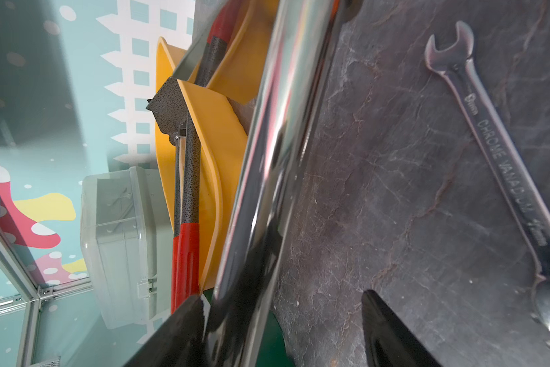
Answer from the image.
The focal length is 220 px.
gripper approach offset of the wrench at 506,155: 3 cm.
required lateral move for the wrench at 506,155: Right.
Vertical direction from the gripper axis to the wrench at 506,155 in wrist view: Up.
